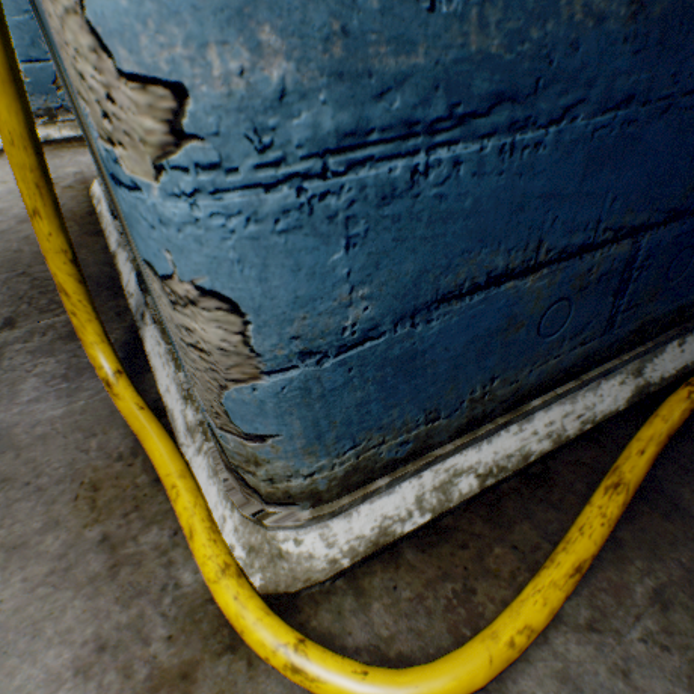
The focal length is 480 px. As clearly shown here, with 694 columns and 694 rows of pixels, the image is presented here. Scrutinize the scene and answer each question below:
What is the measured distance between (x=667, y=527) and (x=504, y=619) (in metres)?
0.56

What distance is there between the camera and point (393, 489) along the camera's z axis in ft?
4.01

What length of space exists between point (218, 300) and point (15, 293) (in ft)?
7.22

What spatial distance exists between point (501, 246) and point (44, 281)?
2.43 metres

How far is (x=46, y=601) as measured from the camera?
48.1 inches

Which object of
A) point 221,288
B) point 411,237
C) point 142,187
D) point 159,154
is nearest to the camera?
point 159,154

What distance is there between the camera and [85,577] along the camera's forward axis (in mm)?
1262

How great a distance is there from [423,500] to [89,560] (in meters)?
0.89

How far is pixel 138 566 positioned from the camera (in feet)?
4.17

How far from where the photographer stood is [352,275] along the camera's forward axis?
84 centimetres

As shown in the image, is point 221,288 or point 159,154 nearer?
point 159,154

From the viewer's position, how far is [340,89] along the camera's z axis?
674 mm

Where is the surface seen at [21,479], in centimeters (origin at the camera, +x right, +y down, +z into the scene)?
(-99, 41, 154)

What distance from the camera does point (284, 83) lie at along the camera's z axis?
639 millimetres

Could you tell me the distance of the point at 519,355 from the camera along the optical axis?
3.99ft

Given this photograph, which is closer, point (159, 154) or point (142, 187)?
point (159, 154)

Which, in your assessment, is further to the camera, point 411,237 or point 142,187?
point 411,237

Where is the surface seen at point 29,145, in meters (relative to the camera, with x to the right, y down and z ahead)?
(-0.79, -0.50, 1.31)

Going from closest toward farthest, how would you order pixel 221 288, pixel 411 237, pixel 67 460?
pixel 221 288
pixel 411 237
pixel 67 460

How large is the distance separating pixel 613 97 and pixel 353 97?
0.56 meters

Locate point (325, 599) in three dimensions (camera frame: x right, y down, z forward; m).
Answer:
(-0.05, 0.61, 1.15)

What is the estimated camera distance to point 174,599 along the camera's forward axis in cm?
119

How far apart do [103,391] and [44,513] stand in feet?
1.70
